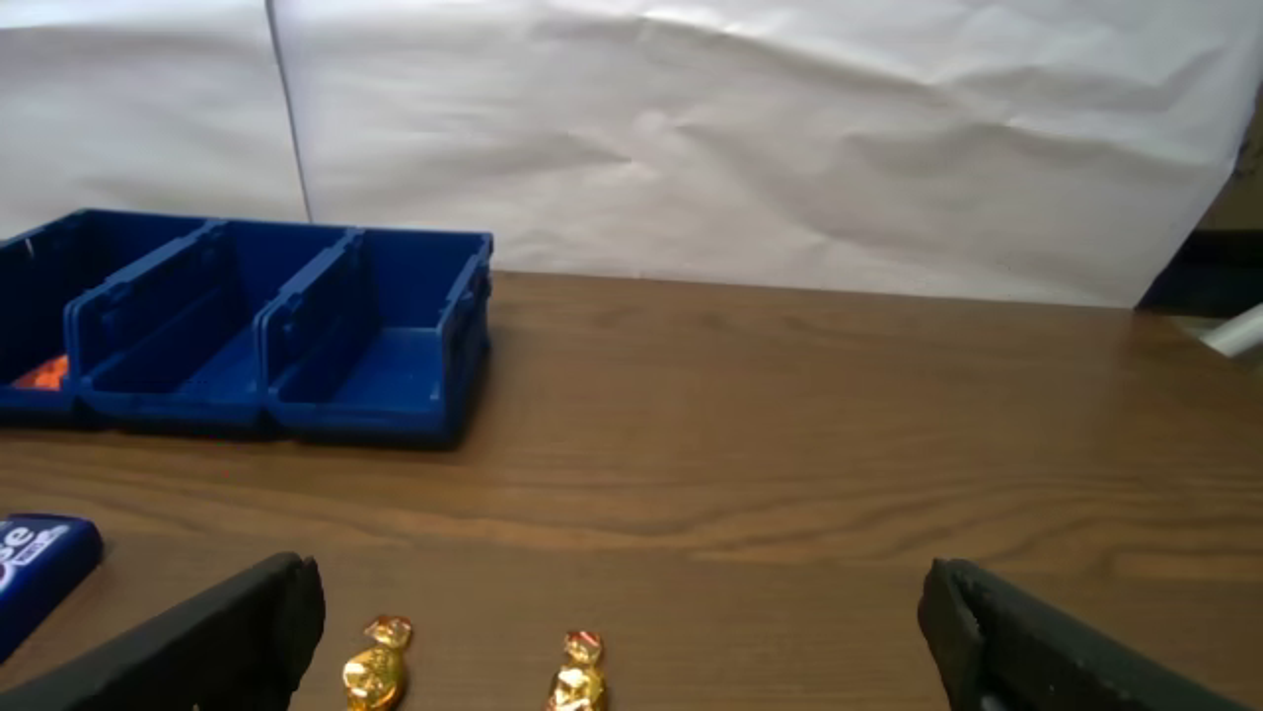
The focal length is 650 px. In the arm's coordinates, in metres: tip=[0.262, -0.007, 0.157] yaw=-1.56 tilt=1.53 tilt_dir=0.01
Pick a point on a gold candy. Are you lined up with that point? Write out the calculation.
Gold candy: pixel (375, 672)
Spot straight below the gripper: below the picture
Error right in the picture ≈ -0.088 m
Error up in the picture ≈ 0.077 m
Picture right, in the arm's axes = (cos(yaw), sin(yaw)) = (cos(-1.56), sin(-1.56)) = (0.011, -1.000)
Picture up, in the arm's axes = (-sin(yaw), cos(yaw)) = (1.000, 0.011)
Move = error right × picture right + error up × picture up = -0.088 × (0.011, -1.000) + 0.077 × (1.000, 0.011) = (0.076, 0.089) m
Target = tip + move = (0.262, -0.007) + (0.076, 0.089) = (0.338, 0.082) m
Distance to move = √(0.076² + 0.089²) = 0.117 m
Lined up (within 0.02 m)? 0.117 ≥ 0.02, so no
